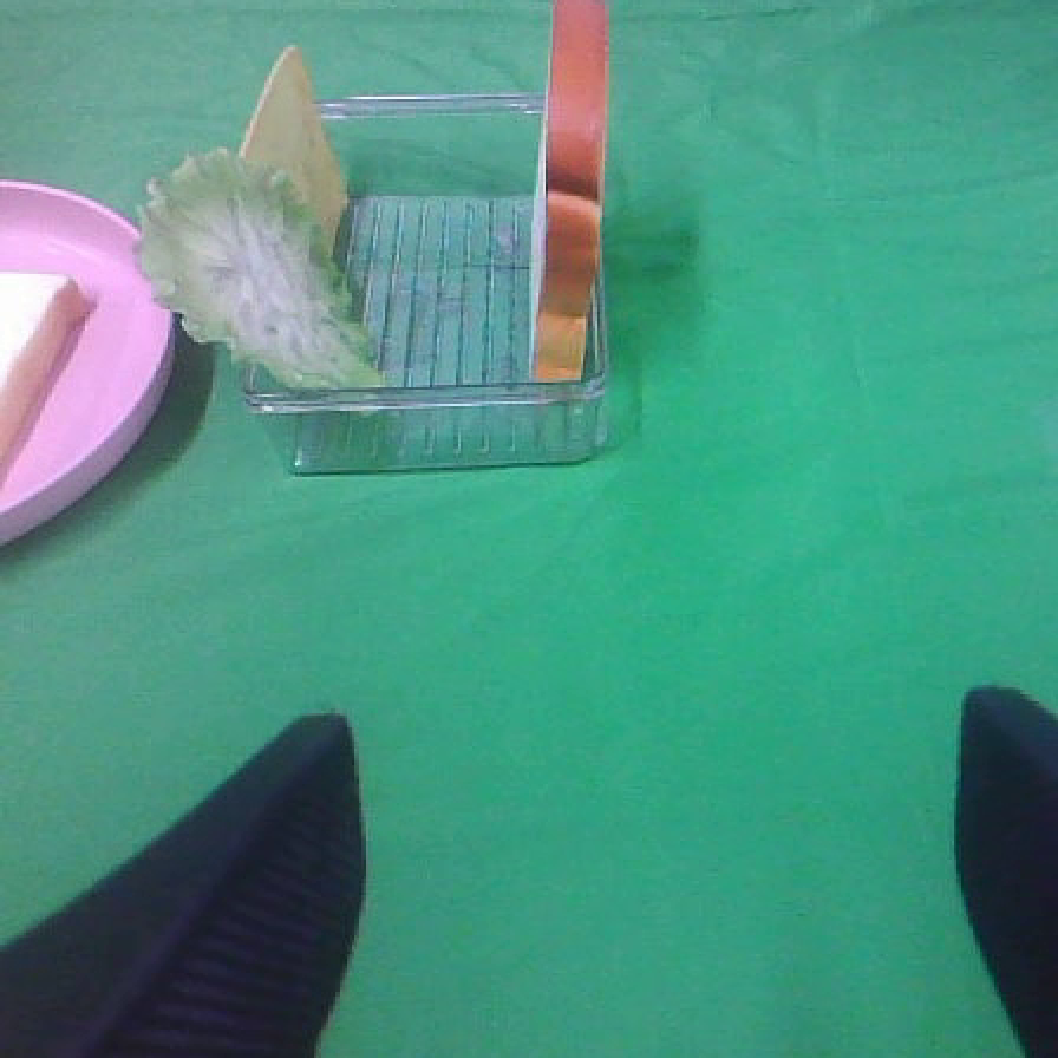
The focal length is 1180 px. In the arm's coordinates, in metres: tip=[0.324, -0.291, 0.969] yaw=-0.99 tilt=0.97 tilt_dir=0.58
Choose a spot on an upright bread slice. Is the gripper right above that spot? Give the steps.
Upright bread slice: at (572, 166)
Where the gripper would land: below the image
Gap right in the image ≈ -0.018 m
Gap up in the image ≈ 0.276 m
Image right, in the arm's axes = (cos(yaw), sin(yaw)) = (cos(-0.99), sin(-0.99)) = (0.549, -0.836)
Image up, in the arm's axes = (-sin(yaw), cos(yaw)) = (0.836, 0.549)
Move = gap right × image right + gap up × image up = -0.018 × (0.549, -0.836) + 0.276 × (0.836, 0.549) = (0.221, 0.167) m
New position = tip + move = (0.324, -0.291) + (0.221, 0.167) = (0.545, -0.124) m
Distance to move = √(0.221² + 0.167²) = 0.277 m
Lined up (within 0.02 m)? 0.277 ≥ 0.02, so no
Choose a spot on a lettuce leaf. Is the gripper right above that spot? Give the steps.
Lettuce leaf: at (244, 260)
Where the gripper would land: below the image
Gap right in the image ≈ -0.143 m
Gap up in the image ≈ 0.281 m
Image right, in the arm's axes = (cos(yaw), sin(yaw)) = (cos(-0.99), sin(-0.99)) = (0.549, -0.836)
Image up, in the arm's axes = (-sin(yaw), cos(yaw)) = (0.836, 0.549)
Move = gap right × image right + gap up × image up = -0.143 × (0.549, -0.836) + 0.281 × (0.836, 0.549) = (0.156, 0.274) m
New position = tip + move = (0.324, -0.291) + (0.156, 0.274) = (0.480, -0.017) m
Distance to move = √(0.156² + 0.274²) = 0.315 m
Lined up (within 0.02 m)? 0.315 ≥ 0.02, so no
